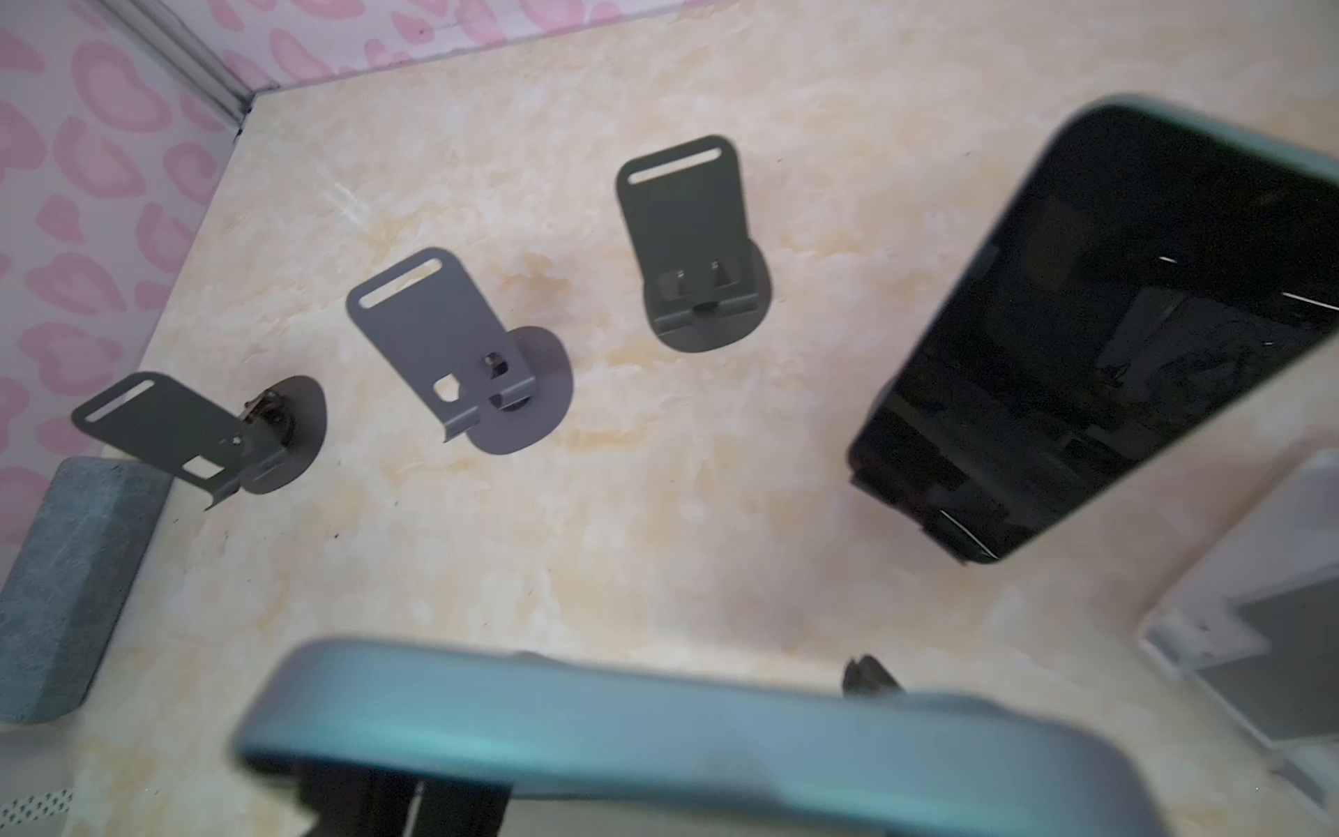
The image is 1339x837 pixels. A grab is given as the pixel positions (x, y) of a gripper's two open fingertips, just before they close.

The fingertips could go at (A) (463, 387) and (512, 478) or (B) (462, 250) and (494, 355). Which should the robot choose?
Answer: B

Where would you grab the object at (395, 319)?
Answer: [[365, 362], [514, 294]]

